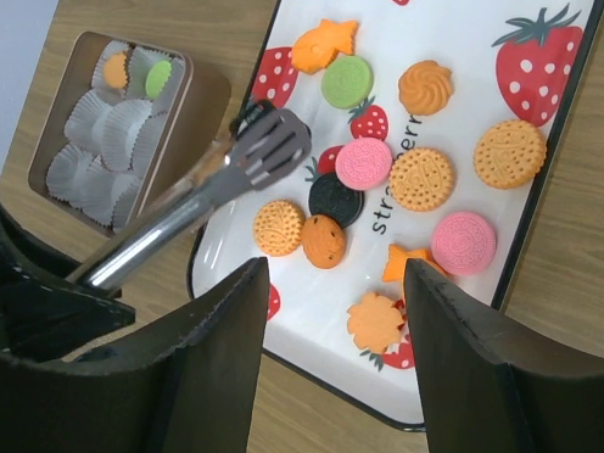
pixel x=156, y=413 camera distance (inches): 2.5
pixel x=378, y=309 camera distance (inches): 13.3
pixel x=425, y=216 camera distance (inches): 13.5
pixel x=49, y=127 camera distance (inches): 21.0
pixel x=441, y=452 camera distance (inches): 3.9
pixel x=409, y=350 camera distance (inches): 13.2
